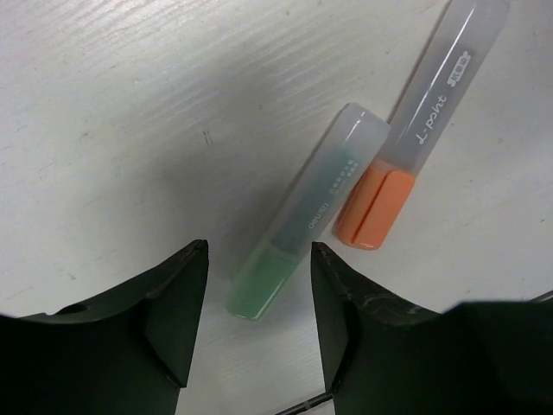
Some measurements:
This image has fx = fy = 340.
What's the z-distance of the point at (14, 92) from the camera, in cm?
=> About 12.6cm
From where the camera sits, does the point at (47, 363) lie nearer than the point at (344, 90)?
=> Yes
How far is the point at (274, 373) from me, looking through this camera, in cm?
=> About 22.6cm
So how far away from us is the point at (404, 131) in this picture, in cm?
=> About 14.7cm
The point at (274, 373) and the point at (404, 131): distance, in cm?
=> About 17.2cm
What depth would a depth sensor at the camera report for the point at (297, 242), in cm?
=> About 16.0cm
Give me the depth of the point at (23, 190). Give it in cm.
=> About 14.3cm
